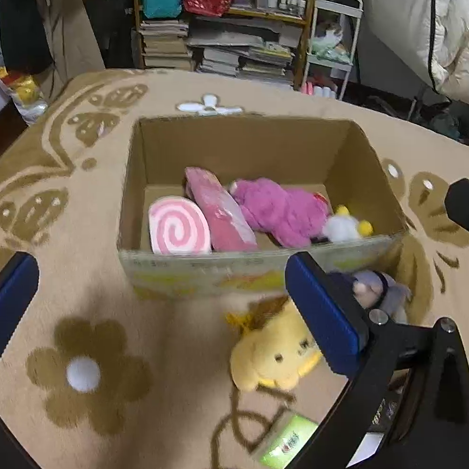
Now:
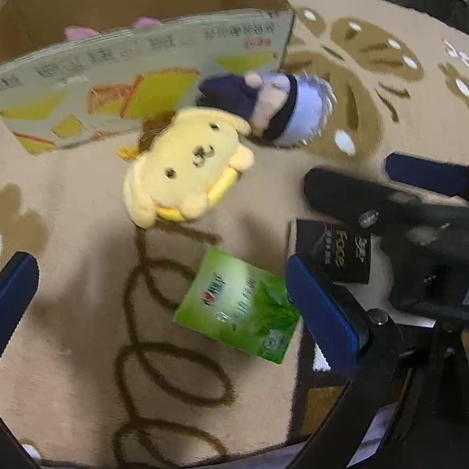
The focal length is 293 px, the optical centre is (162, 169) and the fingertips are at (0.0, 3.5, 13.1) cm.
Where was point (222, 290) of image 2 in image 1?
[296, 444]
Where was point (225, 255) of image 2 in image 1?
[303, 419]
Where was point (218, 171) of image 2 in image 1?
[311, 355]
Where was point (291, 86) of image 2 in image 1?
[383, 290]
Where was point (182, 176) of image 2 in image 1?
[286, 361]
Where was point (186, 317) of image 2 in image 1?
[267, 460]
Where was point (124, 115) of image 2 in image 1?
[239, 287]
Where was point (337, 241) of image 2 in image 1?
[380, 406]
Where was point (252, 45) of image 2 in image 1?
[366, 254]
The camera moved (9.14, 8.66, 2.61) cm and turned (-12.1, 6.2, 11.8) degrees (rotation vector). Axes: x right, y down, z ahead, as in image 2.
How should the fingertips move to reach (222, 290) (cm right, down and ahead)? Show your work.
Same point in image 1: (296, 444)
Lens distortion: too large to triangulate
Estimated depth ≈ 16.1 cm
Right of the camera ≈ 3.6 cm
Down from the camera ≈ 7.2 cm
From the fingertips = (right, down, depth) - fingertips = (3.6, 7.2, 16.1) - (0.0, 3.5, 13.1) = (3.6, 3.7, 3.0) cm
Between the fingers? no
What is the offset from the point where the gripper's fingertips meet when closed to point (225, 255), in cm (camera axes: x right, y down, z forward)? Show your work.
Same point in image 1: (303, 419)
Lens distortion: too large to triangulate
Estimated depth ≈ 17.4 cm
Right of the camera ≈ 4.0 cm
Down from the camera ≈ 5.4 cm
From the fingertips = (right, down, depth) - fingertips = (4.0, 5.4, 17.4) - (0.0, 3.5, 13.1) = (4.0, 1.9, 4.3) cm
Between the fingers? no
